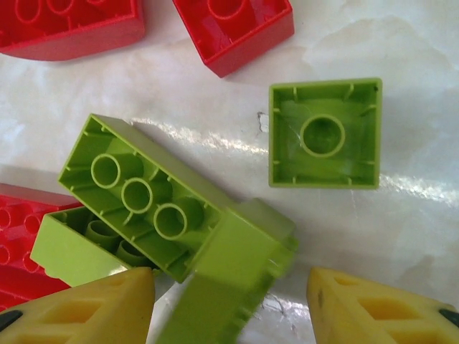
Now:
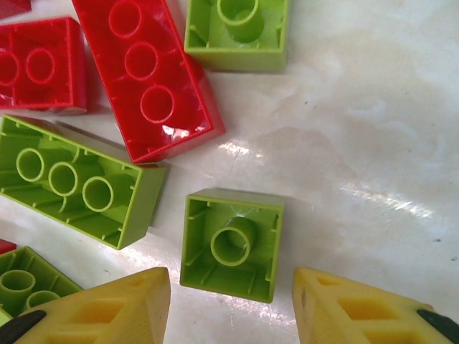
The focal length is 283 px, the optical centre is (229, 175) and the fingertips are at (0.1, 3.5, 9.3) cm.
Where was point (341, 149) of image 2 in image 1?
[424, 32]
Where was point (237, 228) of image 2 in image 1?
[329, 114]
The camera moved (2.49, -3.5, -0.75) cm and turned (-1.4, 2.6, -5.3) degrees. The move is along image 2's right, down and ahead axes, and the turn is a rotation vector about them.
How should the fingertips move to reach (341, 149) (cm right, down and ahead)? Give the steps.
Same point in image 1: (424, 32)
Lens distortion: small
Without the rotation = (424, 32) rotated by (1.4, -2.6, 5.3) degrees = (420, 46)
Parallax in y = 46 − 149 = -103 px
Pixels from centre = 46 − 175 = -129 px
Depth = (focal length × move down − pixels from centre × move ahead) ÷ parallax = (283 × (-3.5) − (-129) × (-0.75)) ÷ (-103) = (-990.5 − 96.75) ÷ (-103) = -1087.25 ÷ (-103) = 10.6 cm
Right of the camera = (x − centre x) × depth ÷ focal length = (341 − 229) × 10.6 ÷ 283 = 4.2 cm
Down from the camera = (y − centre y) × depth ÷ focal length = (149 − 175) × 10.6 ÷ 283 = -1.0 cm
From the fingertips = (right, down, depth) − fingertips = (4.2, -1.0, 10.6) − (0.1, 3.5, 9.3) = (4.1, -4.5, 1.3) cm
Between the fingers? no
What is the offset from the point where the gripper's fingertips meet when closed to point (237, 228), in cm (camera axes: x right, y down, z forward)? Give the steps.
Same point in image 1: (329, 114)
Lens distortion: small
Without the rotation = (329, 114) rotated by (1.4, -2.6, 5.3) degrees = (321, 117)
Parallax in y = 117 − 228 = -111 px
Pixels from centre = 117 − 175 = -58 px
Depth = (focal length × move down − pixels from centre × move ahead) ÷ parallax = (283 × (-3.5) − (-58) × (-0.75)) ÷ (-111) = (-990.5 − 43.5) ÷ (-111) = -1034 ÷ (-111) = 9.3 cm
Right of the camera = (x − centre x) × depth ÷ focal length = (237 − 229) × 9.3 ÷ 283 = 0.3 cm
Down from the camera = (y − centre y) × depth ÷ focal length = (228 − 175) × 9.3 ÷ 283 = 1.7 cm
From the fingertips = (right, down, depth) − fingertips = (0.3, 1.7, 9.3) − (0.1, 3.5, 9.3) = (0.2, -1.8, 0.0) cm
Between the fingers? maybe
